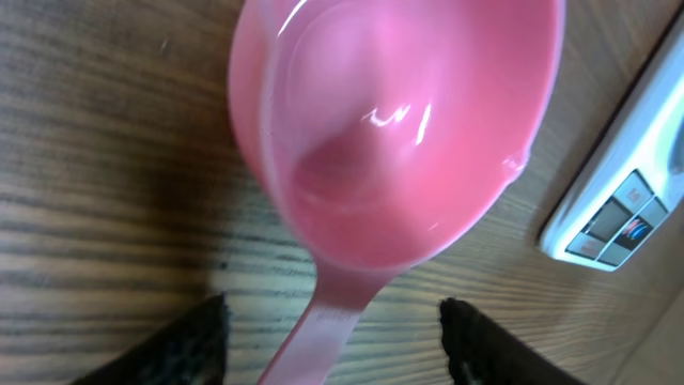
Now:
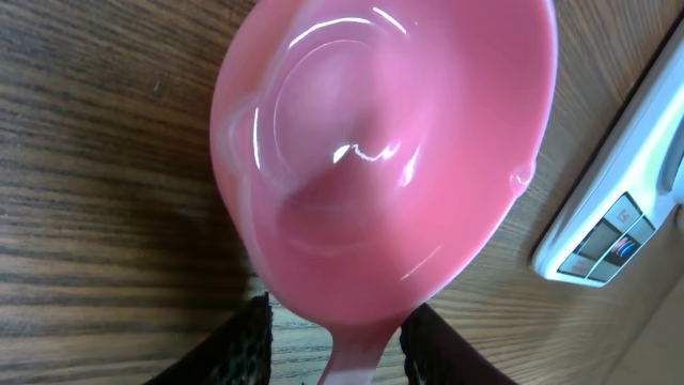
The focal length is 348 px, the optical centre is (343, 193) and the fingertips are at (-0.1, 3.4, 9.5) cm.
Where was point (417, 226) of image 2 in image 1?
[422, 193]
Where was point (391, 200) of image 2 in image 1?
[400, 165]
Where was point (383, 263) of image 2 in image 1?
[391, 223]
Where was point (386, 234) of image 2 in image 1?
[395, 197]
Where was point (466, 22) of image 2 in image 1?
out of view
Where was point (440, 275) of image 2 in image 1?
[442, 238]
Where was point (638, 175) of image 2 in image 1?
[649, 153]
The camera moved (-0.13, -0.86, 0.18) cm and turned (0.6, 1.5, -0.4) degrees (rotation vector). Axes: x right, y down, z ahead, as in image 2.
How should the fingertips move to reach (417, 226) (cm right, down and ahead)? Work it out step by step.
Same point in image 1: (422, 193)
Lens distortion: small
Corrected for the turn = (422, 193) rotated by (-0.6, -1.5, 0.4) degrees = (412, 197)
Shift in y = 197 - 226 = -29 px
Pixels from centre = 197 - 193 = 4 px
Depth = (focal length * move down - pixels from centre * move ahead) / shift = (348 * (-0.86) - 4 * 0.18) / (-29) = (-299.28 - 0.72) / (-29) = -300 / (-29) = 10.3 cm
Right of the camera = (x - centre x) * depth / focal length = (417 - 343) * 10.3 / 348 = 2.2 cm
Down from the camera = (y - centre y) * depth / focal length = (226 - 193) * 10.3 / 348 = 1.0 cm
From the fingertips = (right, down, depth) - fingertips = (2.2, 1.0, 10.3) - (-0.1, 3.4, 9.5) = (2.3, -2.4, 0.8) cm
Is that point where the fingertips would close? no
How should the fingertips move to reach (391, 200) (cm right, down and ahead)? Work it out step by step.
Same point in image 1: (400, 165)
Lens distortion: small
Corrected for the turn = (400, 165) rotated by (-0.6, -1.5, 0.4) degrees = (391, 169)
Shift in y = 169 - 200 = -31 px
Pixels from centre = 169 - 193 = -24 px
Depth = (focal length * move down - pixels from centre * move ahead) / shift = (348 * (-0.86) - (-24) * 0.18) / (-31) = (-299.28 - (-4.32)) / (-31) = -294.96 / (-31) = 9.5 cm
Right of the camera = (x - centre x) * depth / focal length = (391 - 343) * 9.5 / 348 = 1.3 cm
Down from the camera = (y - centre y) * depth / focal length = (200 - 193) * 9.5 / 348 = 0.2 cm
From the fingertips = (right, down, depth) - fingertips = (1.3, 0.2, 9.5) - (-0.1, 3.4, 9.5) = (1.4, -3.2, 0.0) cm
Is that point where the fingertips would close? no
